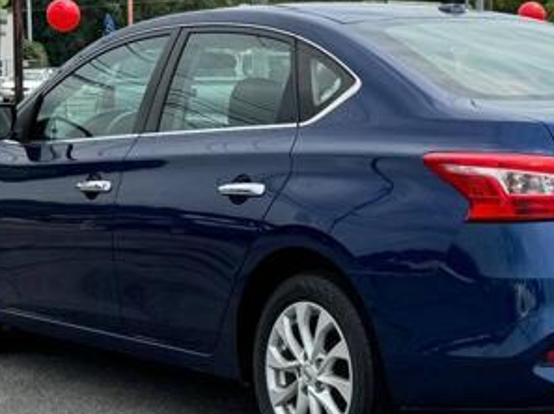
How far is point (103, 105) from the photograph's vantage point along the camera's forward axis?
5.80 meters

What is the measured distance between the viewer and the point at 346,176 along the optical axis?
440cm

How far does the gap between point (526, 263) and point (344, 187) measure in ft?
2.49

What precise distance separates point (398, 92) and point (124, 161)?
4.66ft

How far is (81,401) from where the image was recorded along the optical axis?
5807mm

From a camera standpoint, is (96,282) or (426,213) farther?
(96,282)

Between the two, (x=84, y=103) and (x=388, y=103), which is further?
(x=84, y=103)

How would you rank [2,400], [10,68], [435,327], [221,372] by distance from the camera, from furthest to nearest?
[10,68] > [2,400] > [221,372] > [435,327]

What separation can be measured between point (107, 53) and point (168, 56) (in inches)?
19.9

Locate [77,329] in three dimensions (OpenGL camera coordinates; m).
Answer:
(-0.83, -0.51, -5.75)

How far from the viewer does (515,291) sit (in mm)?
3891

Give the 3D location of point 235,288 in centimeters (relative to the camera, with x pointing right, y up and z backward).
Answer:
(-14, -29, -480)

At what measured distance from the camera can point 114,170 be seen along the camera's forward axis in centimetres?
547

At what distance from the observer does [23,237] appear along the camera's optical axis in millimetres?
6042

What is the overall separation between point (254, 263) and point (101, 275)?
1.03 meters

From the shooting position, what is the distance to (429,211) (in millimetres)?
4086

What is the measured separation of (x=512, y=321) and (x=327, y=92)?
3.98 ft

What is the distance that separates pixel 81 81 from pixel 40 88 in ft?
0.86

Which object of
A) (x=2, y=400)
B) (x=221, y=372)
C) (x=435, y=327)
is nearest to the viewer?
(x=435, y=327)

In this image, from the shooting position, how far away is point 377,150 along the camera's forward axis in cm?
433

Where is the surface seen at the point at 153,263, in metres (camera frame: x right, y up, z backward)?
(-0.47, -0.22, -5.19)

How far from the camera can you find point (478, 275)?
3.95m

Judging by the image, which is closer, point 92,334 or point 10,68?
point 92,334
